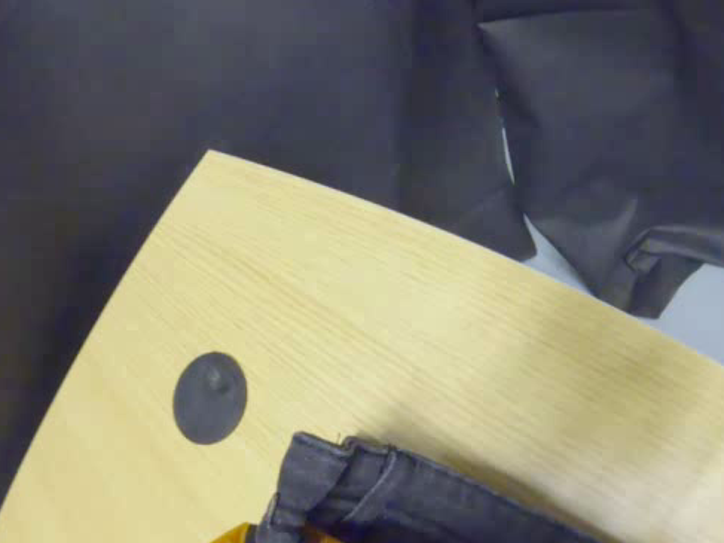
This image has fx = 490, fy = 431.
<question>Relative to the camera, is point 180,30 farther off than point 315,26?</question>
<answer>No</answer>
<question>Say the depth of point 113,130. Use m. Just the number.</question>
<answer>0.312</answer>
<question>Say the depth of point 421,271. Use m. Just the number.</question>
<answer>0.231</answer>
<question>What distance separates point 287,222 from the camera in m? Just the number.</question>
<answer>0.292</answer>
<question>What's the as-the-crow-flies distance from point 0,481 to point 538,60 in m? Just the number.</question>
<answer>0.840</answer>
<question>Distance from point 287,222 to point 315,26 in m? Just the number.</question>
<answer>0.224</answer>
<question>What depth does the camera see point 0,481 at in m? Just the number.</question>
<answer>0.324</answer>
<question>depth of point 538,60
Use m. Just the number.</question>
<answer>0.553</answer>
